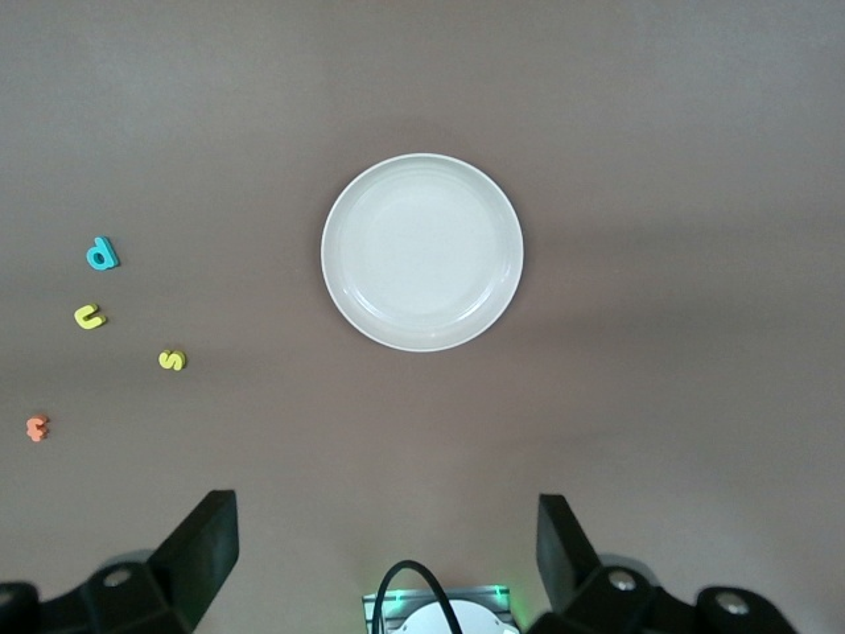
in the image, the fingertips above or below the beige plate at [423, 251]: Below.
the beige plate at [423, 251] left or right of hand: Right.
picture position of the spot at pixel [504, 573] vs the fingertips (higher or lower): Lower.
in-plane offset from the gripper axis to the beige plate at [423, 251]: 11 mm right, then 86 mm up.
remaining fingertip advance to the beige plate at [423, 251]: 368 mm.
